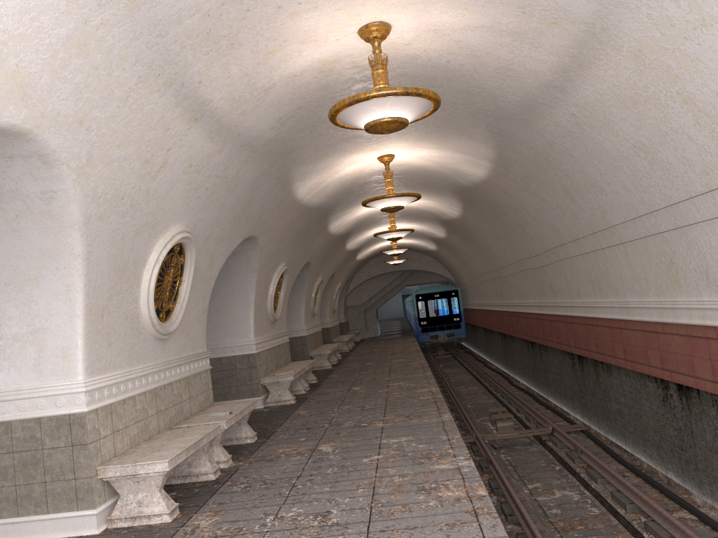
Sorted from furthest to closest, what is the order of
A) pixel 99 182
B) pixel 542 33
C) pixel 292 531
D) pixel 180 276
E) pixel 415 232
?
pixel 415 232
pixel 180 276
pixel 542 33
pixel 99 182
pixel 292 531

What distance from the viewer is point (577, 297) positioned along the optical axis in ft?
33.8

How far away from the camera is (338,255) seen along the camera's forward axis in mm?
19672

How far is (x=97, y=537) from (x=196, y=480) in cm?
146

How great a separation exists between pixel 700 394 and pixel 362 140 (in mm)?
5442

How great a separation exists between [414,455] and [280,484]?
1.38 metres

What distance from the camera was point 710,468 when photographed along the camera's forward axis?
21.6 feet

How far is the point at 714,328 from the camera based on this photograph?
5932 mm

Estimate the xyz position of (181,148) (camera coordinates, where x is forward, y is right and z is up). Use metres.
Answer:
(5.74, -1.64, 1.11)

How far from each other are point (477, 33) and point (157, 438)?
4.92 m

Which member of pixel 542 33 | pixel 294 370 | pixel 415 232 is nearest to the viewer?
pixel 542 33

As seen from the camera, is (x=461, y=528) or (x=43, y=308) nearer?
(x=461, y=528)

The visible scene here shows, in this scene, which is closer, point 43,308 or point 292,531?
point 292,531

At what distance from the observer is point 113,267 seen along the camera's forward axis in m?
5.50

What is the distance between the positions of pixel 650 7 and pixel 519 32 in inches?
52.0

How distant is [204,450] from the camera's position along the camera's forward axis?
6336mm

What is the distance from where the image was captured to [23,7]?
10.5ft

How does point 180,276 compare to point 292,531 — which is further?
point 180,276

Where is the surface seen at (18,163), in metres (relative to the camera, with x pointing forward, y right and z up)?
(4.20, -2.30, 0.71)

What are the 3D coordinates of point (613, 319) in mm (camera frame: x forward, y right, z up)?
(8740, 3573, -715)

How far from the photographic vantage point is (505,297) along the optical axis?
17151mm

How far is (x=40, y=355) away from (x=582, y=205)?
21.9ft

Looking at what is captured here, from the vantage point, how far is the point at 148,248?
20.1 feet
